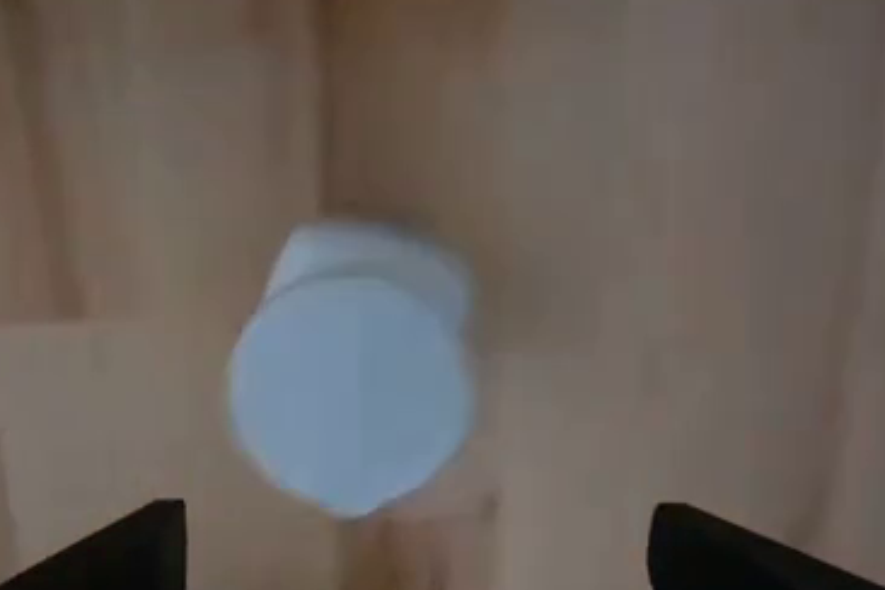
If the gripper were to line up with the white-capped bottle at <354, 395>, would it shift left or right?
left

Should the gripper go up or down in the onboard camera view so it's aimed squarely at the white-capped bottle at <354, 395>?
up

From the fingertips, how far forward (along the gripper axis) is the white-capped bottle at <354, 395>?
2.6 cm

